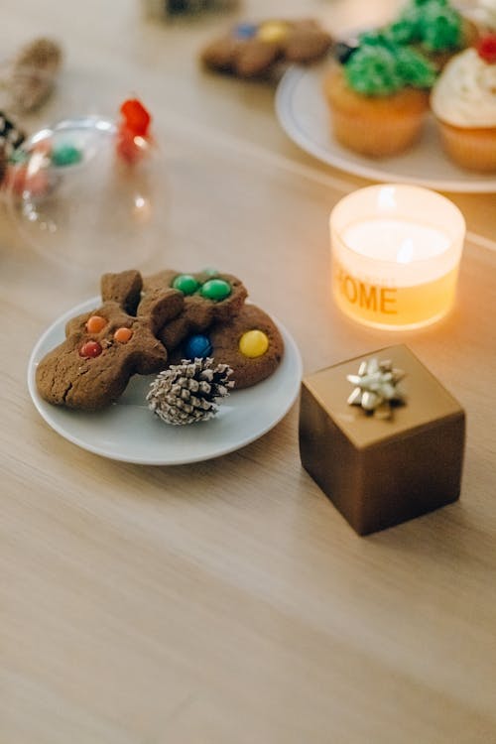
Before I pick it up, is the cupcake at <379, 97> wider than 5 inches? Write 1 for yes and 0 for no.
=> 0
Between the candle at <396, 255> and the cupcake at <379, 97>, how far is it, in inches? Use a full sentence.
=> The straight-line distance between the cupcake at <379, 97> and the candle at <396, 255> is 5.9 inches.
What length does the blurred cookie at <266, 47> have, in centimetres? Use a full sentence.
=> Measured along its longest side, the blurred cookie at <266, 47> is about 10.2 centimetres.
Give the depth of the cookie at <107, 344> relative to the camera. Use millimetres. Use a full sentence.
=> In camera coordinates, the cookie at <107, 344> has a depth of 889 millimetres.
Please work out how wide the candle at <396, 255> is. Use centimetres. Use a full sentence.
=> From the image, the width of the candle at <396, 255> is estimated at 8.0 centimetres.
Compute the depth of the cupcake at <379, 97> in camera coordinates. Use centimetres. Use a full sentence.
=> Measured from the camera, the cupcake at <379, 97> is 107.0 centimetres away.
